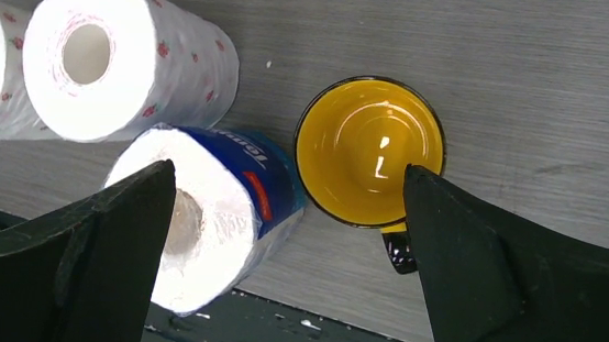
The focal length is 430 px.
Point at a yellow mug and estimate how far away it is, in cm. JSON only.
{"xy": [369, 125], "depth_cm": 32.1}
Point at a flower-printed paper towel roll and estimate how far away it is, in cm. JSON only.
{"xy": [120, 62], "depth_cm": 26.1}
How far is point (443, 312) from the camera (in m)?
0.110
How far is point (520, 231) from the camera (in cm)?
8.6
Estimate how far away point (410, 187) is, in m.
0.143
